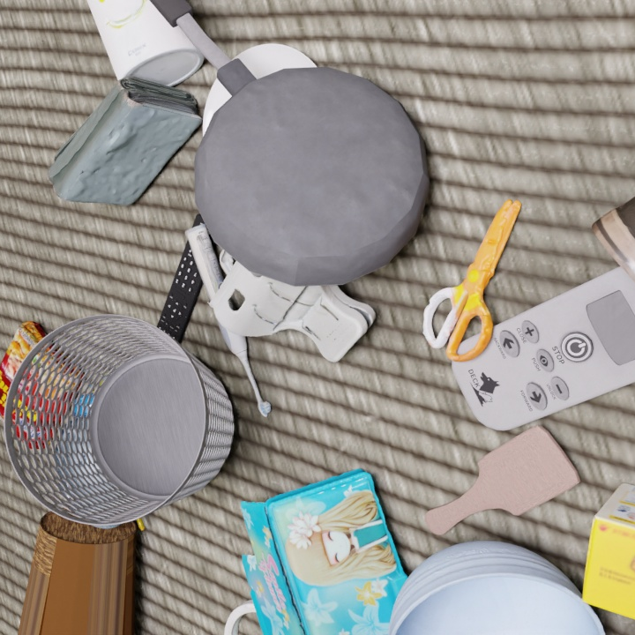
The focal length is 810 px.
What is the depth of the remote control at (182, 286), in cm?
77.6
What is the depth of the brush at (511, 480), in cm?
62.2
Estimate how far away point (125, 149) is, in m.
0.712
